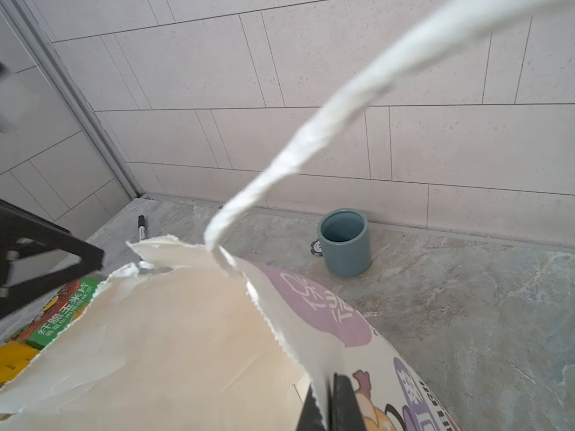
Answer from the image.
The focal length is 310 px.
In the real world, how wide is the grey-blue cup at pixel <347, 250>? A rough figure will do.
Best guess: 7 centimeters.
